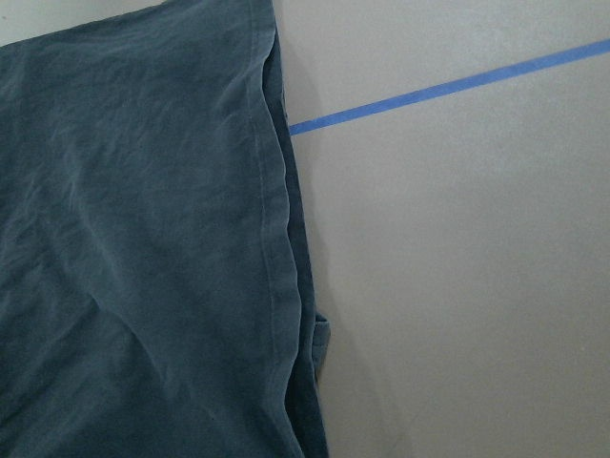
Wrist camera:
How far away does the spot at pixel (x=98, y=36) sit from the point where this was shot?
[1] 0.134 m
[2] 0.482 m
[3] 0.914 m
[4] 0.254 m

[2] 0.482 m

The spot at pixel (x=98, y=129) or the spot at pixel (x=527, y=90): which one is nearer the camera?
[1] the spot at pixel (x=98, y=129)
[2] the spot at pixel (x=527, y=90)

[2] the spot at pixel (x=527, y=90)

What depth does the camera see the spot at pixel (x=296, y=426) at?
[1] 0.149 m
[2] 0.269 m

[2] 0.269 m

Is it the spot at pixel (x=96, y=83) or the spot at pixel (x=35, y=331) that's farther from the camera?
[1] the spot at pixel (x=96, y=83)
[2] the spot at pixel (x=35, y=331)

[1] the spot at pixel (x=96, y=83)

From this vantage point, how far off is the spot at pixel (x=51, y=119)?
[1] 1.933 m
[2] 0.462 m
[3] 0.945 m

[2] 0.462 m

The spot at pixel (x=527, y=90) is how far from the spot at pixel (x=98, y=36)?
[1] 1.937 m
[2] 4.086 m
[3] 0.918 m
[4] 0.435 m

[4] 0.435 m

